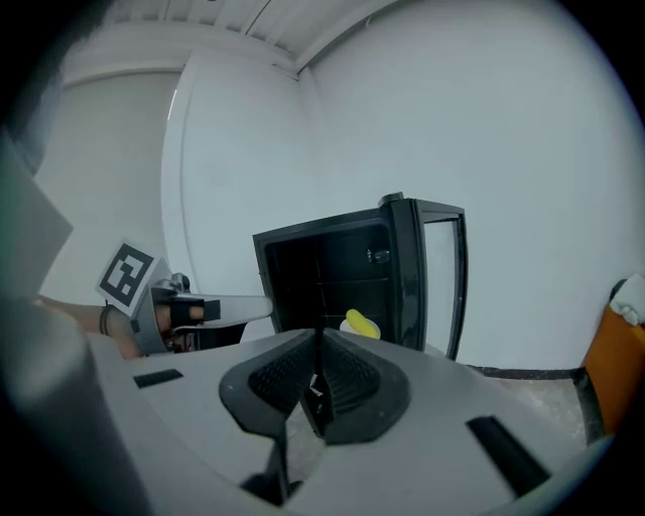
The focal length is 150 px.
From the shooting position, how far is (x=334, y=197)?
3.516ft

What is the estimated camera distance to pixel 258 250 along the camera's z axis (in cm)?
42.5

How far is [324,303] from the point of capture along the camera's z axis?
72.5cm

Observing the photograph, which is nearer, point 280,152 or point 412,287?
point 412,287

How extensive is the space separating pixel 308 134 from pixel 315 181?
1.510ft

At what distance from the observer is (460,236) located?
0.439m

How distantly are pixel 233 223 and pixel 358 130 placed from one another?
98.9 centimetres

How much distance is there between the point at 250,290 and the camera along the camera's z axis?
0.773m

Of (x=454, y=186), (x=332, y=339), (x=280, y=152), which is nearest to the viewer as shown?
(x=332, y=339)

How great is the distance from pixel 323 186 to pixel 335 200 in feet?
0.517

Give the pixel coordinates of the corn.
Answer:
(362,323)

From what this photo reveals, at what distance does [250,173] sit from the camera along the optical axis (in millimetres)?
779

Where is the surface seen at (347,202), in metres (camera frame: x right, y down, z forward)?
(0.166, -0.378, 1.021)

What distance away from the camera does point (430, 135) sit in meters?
0.592

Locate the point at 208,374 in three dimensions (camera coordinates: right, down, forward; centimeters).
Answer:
(-4.8, 4.9, 4.4)

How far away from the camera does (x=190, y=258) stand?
581 mm

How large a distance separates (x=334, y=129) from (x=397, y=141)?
1.695ft

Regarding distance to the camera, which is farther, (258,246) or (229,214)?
(229,214)
